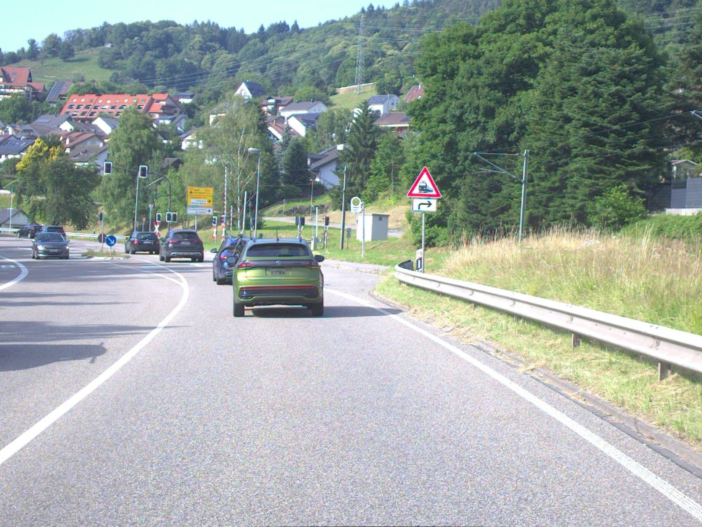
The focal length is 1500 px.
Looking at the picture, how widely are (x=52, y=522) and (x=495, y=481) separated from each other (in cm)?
282

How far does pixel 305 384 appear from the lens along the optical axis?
50.8ft

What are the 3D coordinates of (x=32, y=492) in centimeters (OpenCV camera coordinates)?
(-190, 135, 896)

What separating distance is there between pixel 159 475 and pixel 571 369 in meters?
7.37

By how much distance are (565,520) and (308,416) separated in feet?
16.2

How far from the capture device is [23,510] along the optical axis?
836 cm

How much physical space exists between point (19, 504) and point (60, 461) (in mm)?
1645

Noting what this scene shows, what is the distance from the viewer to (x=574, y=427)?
39.7 feet

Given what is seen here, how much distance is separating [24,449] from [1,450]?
0.53ft

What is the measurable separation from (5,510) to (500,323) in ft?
47.3

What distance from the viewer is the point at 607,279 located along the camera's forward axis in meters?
24.8

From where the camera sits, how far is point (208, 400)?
13.9 metres

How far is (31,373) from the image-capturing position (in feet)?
55.1

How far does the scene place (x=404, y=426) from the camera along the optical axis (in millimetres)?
12133

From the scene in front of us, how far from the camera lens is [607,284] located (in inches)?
973

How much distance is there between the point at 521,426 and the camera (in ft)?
39.9

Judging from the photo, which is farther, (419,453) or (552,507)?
(419,453)

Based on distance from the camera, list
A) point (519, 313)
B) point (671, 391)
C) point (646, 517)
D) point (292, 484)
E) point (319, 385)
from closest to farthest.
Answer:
point (646, 517) < point (292, 484) < point (671, 391) < point (319, 385) < point (519, 313)

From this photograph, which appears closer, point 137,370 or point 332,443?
point 332,443

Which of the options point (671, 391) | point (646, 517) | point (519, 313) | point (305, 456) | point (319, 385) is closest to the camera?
point (646, 517)

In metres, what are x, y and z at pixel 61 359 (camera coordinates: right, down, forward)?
(-3.55, 1.17, 18.49)

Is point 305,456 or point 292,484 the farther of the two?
point 305,456

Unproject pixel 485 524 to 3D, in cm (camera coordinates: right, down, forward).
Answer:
(72, 139, 806)
